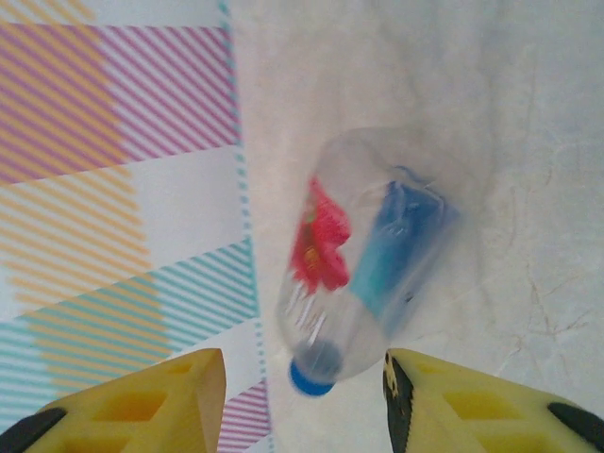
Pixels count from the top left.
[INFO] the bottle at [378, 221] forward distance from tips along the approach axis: 10.0 centimeters
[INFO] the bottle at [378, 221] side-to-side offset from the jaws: 3.9 centimeters right
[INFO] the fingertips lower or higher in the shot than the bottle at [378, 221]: lower
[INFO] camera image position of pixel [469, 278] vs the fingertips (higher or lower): higher
